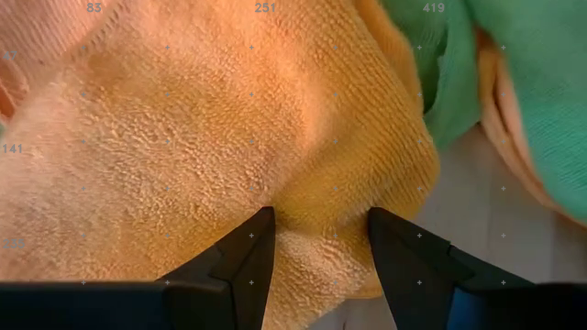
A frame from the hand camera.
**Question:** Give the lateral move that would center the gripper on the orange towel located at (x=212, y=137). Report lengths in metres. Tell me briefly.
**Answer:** 0.038m left or so.

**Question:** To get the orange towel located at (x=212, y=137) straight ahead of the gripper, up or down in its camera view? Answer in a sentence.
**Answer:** Shift up.

